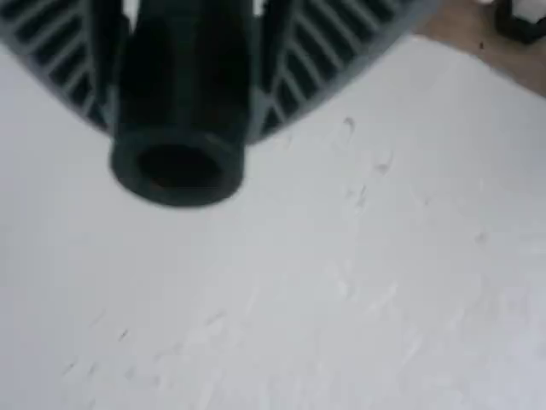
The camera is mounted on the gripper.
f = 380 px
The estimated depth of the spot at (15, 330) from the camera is two hundred sixty-one millimetres.
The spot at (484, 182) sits two hundred fifty-nine millimetres from the camera.
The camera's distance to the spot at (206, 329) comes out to two hundred sixty-nine millimetres.
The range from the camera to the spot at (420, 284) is two hundred seventy-one millimetres.
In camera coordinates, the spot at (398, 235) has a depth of two hundred sixty-four millimetres.
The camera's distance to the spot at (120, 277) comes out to two hundred fifty-eight millimetres.
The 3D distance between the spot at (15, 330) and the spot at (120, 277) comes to eighty-two millimetres.
